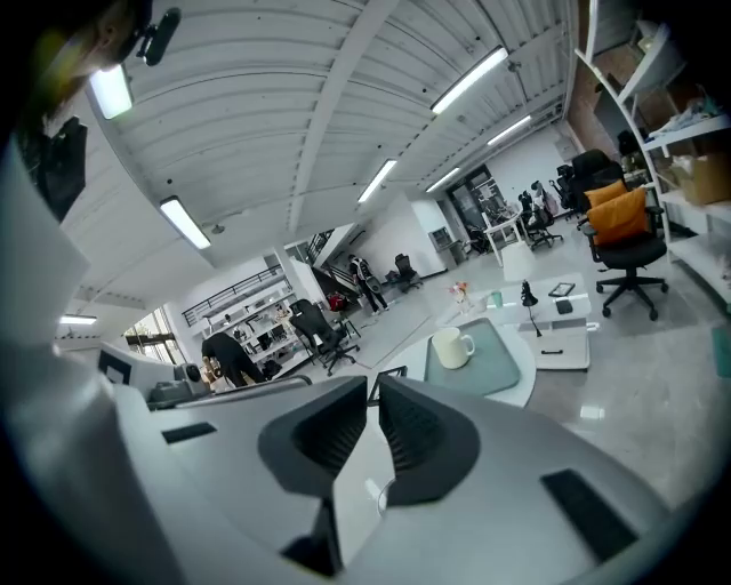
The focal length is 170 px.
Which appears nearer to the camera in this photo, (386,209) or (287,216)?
(287,216)

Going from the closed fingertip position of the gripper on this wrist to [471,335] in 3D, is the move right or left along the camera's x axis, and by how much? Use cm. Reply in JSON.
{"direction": "right", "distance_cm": 34.9}

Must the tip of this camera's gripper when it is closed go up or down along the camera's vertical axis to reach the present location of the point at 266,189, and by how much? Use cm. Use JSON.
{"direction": "up", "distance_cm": 154.9}

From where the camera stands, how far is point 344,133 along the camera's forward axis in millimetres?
1837

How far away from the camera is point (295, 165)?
78.42 inches

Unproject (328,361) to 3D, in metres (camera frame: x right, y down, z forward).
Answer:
(-0.661, 1.118, 2.509)

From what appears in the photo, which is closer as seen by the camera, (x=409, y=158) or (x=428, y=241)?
(x=409, y=158)

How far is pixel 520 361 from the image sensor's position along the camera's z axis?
0.313 meters

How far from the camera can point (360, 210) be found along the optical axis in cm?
469.4

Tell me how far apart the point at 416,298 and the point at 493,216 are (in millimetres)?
2300

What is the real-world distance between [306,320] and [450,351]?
205.5 cm

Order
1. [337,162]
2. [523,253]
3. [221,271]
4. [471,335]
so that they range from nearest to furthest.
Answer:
[471,335]
[523,253]
[337,162]
[221,271]

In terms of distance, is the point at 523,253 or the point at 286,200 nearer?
the point at 523,253

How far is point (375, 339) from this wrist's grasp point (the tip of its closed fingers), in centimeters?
278.1

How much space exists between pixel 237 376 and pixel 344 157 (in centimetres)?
373.2

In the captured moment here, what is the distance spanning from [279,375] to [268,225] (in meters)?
2.972

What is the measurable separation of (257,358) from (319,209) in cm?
336.3

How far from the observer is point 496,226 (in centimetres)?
246.6

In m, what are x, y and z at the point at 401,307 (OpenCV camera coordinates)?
(0.672, 0.411, 3.766)

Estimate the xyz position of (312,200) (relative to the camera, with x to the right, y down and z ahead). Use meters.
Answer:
(-1.156, -1.751, 3.078)

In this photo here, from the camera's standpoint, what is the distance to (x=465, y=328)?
23.18 inches

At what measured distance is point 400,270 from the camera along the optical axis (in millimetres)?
5053

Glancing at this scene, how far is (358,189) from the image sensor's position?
3515mm

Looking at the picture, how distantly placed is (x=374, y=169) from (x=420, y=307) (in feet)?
9.601

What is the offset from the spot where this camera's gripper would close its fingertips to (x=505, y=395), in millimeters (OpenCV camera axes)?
(281, 165, 158)

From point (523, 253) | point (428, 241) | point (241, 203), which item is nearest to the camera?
point (523, 253)

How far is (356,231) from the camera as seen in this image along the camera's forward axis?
548.5cm
